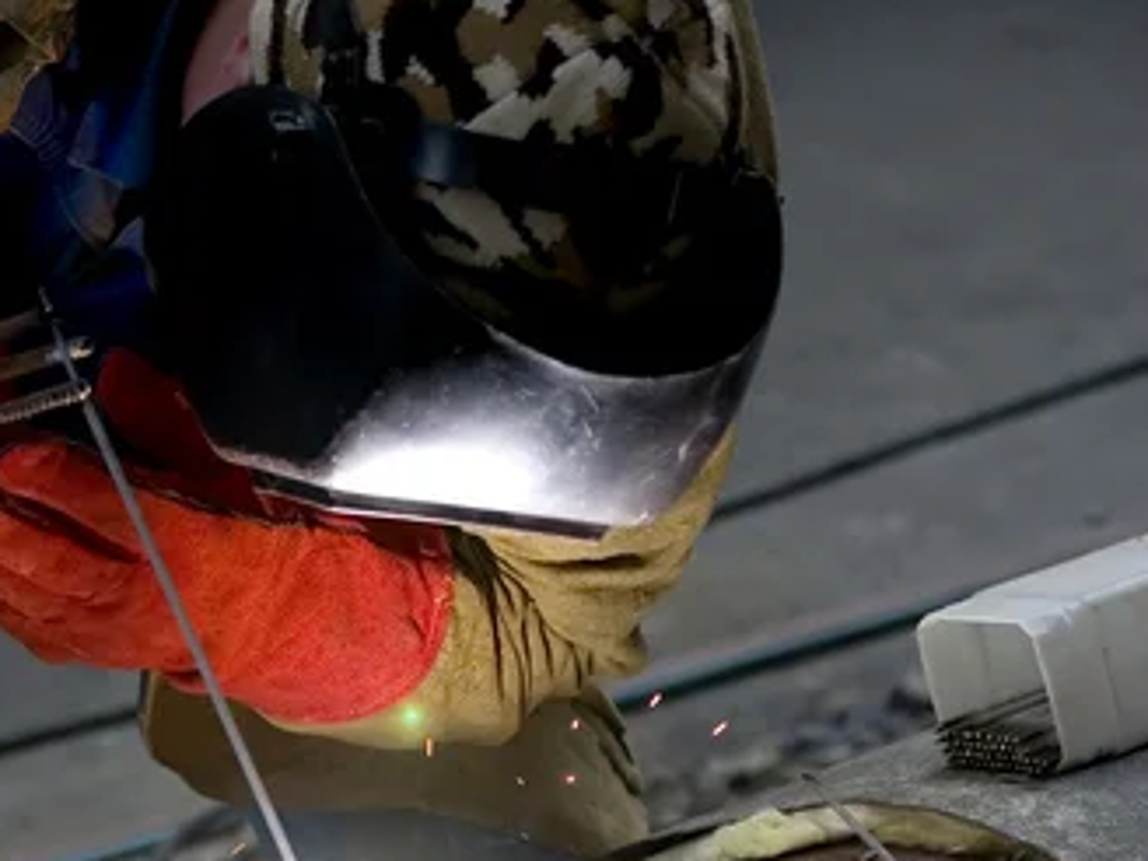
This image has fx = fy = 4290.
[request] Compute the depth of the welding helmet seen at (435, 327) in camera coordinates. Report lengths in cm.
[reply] About 167.6 centimetres
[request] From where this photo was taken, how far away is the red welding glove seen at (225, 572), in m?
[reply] About 1.927 metres
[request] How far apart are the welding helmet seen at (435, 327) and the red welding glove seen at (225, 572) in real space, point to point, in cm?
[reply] About 28.0 centimetres
